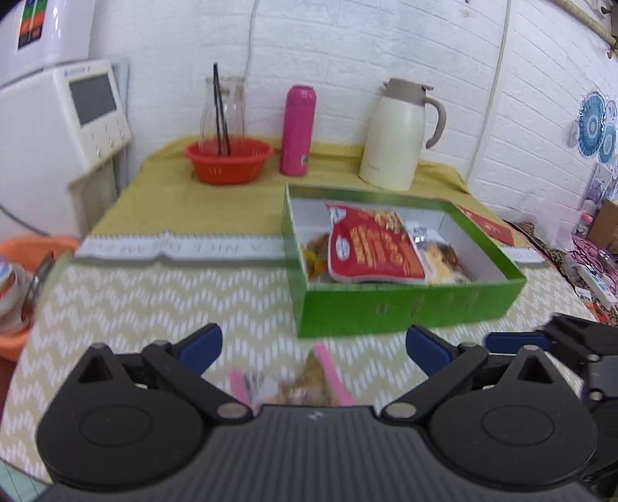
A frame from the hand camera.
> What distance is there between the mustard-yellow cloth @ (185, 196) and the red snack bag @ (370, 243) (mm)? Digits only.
338
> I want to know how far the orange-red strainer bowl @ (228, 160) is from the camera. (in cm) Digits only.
46.5
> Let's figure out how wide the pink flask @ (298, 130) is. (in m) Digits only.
0.061
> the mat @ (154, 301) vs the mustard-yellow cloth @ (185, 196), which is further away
mustard-yellow cloth
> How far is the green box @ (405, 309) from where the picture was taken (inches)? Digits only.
10.3
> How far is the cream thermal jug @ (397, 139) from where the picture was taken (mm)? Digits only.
571
